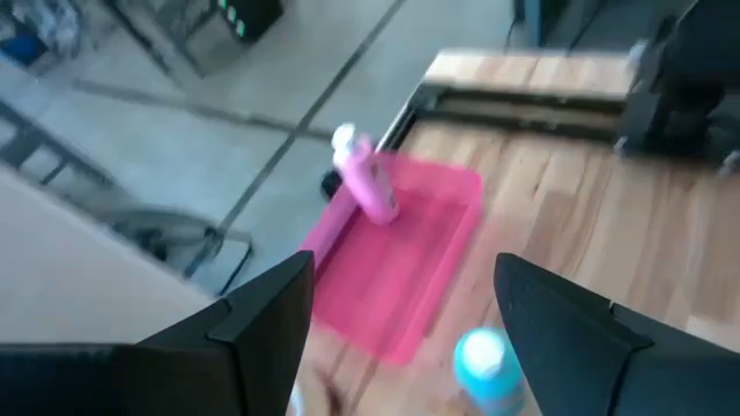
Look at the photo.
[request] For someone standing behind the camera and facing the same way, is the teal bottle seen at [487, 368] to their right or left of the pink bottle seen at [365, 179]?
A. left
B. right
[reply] B. right
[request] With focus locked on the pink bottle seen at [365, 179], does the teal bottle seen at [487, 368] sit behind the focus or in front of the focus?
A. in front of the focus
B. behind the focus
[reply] A. in front of the focus
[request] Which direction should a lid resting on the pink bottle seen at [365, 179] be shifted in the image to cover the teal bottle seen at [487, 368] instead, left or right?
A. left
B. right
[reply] B. right
